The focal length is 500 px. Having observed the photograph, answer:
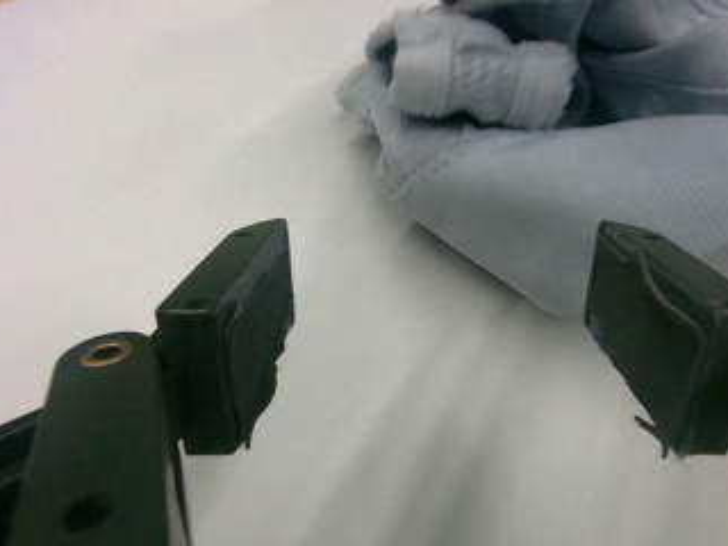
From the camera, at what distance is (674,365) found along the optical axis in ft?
0.239

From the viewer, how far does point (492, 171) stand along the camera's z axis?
0.430 ft

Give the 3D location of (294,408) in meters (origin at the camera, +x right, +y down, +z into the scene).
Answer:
(-0.018, 0.037, 0.136)

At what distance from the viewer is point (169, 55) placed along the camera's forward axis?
0.874 feet

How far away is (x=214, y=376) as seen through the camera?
76 millimetres

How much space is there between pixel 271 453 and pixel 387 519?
34 millimetres

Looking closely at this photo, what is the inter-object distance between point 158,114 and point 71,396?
0.639 feet

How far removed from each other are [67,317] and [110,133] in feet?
0.325

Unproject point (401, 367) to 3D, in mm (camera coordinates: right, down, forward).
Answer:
(11, 27, 142)

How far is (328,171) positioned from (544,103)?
0.292 ft

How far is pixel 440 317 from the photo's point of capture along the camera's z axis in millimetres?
153

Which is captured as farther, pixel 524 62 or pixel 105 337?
pixel 524 62

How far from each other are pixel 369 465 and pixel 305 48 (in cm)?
22.4

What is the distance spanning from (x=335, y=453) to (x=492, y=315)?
6.3 cm

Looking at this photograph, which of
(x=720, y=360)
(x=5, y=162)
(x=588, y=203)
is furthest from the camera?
(x=5, y=162)

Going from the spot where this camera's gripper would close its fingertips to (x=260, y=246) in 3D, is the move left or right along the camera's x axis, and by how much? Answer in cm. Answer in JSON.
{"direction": "left", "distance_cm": 3.9}

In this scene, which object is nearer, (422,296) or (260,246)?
(260,246)

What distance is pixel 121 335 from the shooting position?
0.258 ft

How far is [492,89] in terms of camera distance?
0.145 m

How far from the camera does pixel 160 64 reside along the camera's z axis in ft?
0.856

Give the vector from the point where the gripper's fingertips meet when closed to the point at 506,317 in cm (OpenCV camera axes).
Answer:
(2.5, 1.2, 4.1)

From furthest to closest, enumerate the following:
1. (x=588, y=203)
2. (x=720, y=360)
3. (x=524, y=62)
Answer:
1. (x=524, y=62)
2. (x=588, y=203)
3. (x=720, y=360)

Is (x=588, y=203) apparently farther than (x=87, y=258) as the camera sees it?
No

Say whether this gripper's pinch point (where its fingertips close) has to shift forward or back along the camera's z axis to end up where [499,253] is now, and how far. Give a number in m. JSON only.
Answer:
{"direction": "forward", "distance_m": 0.030}

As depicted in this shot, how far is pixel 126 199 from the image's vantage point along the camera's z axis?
195 mm

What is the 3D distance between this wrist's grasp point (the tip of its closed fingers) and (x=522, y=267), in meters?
0.036

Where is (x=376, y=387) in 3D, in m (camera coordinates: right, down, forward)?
(0.004, 0.032, 0.139)
